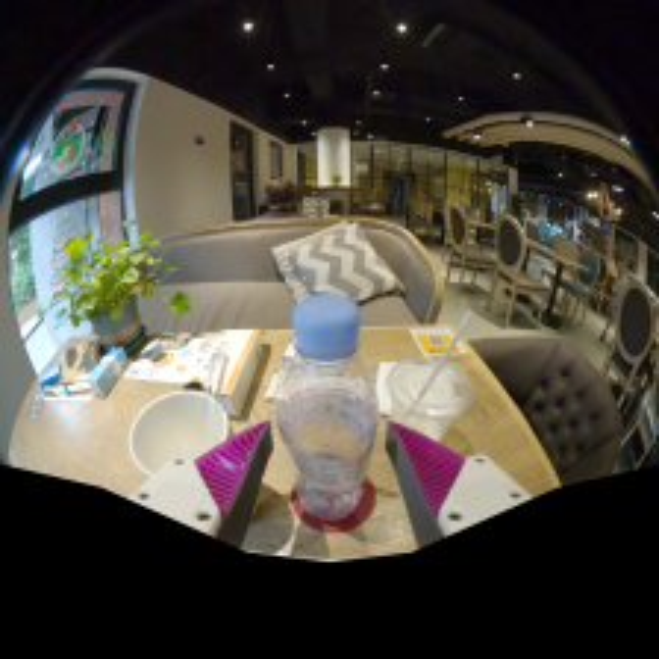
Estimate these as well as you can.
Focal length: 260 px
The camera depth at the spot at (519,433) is 27.5 cm.
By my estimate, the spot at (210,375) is 32.6 cm from the camera.
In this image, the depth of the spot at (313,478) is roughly 13.8 cm.
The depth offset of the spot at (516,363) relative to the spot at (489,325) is -141.7 cm.
